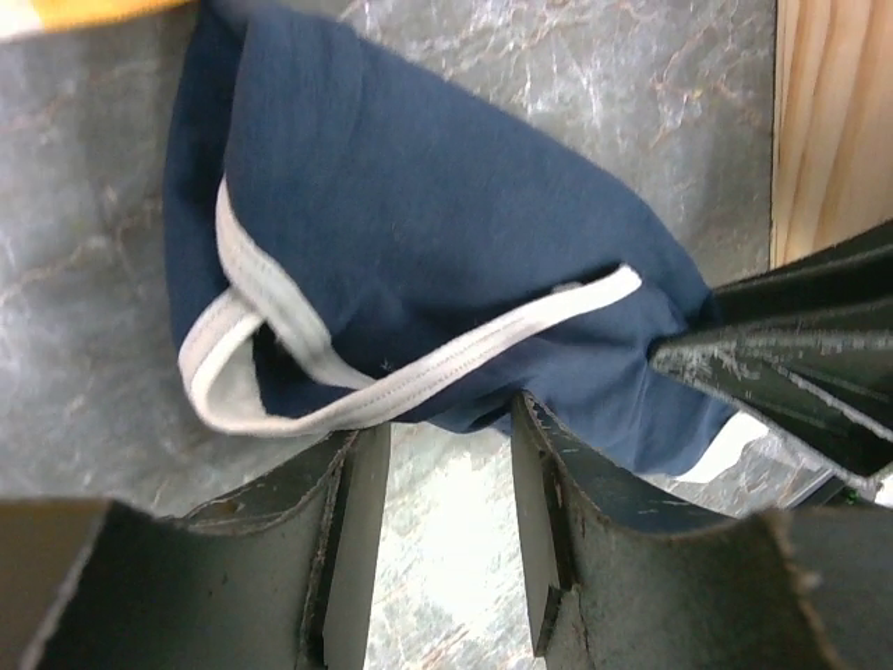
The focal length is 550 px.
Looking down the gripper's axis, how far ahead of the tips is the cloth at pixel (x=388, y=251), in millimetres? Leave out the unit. 20
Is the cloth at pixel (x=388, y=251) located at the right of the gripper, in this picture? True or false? False
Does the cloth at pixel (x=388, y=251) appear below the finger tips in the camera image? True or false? False
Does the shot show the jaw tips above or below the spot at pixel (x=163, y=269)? Below
